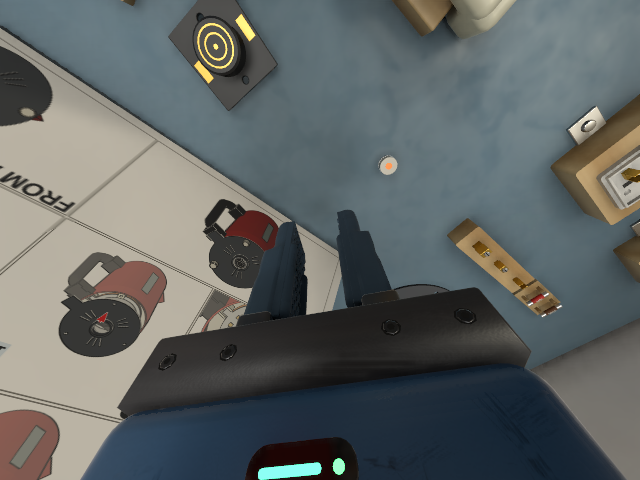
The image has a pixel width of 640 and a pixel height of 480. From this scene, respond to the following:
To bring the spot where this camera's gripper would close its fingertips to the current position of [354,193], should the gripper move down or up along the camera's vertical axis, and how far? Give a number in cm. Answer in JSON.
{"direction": "up", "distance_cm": 4.3}

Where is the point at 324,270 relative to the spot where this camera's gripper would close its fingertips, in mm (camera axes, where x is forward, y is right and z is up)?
(93, 5, -36)

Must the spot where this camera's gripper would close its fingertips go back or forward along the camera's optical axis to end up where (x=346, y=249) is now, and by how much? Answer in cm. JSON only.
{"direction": "back", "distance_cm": 4.5}

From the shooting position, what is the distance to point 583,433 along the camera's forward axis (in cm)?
3.6

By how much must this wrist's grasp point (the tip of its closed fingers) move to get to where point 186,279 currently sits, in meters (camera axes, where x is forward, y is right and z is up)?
(0.021, -0.100, -0.033)

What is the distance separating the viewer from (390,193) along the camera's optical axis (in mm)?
237

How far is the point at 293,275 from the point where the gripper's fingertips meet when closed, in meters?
0.05

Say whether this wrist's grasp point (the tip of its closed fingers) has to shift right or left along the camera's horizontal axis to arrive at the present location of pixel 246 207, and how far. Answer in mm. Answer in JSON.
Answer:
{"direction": "left", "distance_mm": 70}

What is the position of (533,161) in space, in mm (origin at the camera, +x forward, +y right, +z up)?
(223, 203, 75)

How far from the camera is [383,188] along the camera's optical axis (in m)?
0.23

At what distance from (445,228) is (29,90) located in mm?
363

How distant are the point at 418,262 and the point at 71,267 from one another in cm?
30.5

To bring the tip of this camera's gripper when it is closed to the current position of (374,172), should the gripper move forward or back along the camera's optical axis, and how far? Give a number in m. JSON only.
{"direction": "forward", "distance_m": 0.072}

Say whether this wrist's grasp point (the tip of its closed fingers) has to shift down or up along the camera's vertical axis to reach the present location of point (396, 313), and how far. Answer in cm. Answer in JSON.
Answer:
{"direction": "down", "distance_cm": 2.3}

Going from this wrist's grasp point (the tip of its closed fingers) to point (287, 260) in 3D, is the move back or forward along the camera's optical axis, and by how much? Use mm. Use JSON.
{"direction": "back", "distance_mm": 42}

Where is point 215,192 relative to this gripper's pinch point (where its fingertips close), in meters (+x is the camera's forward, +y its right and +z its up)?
(0.056, -0.094, 0.039)

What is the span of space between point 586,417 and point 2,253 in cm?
66.0

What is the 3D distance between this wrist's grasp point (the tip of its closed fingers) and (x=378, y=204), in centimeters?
11.3

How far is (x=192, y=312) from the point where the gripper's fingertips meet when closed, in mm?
110

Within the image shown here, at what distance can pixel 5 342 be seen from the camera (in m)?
0.12
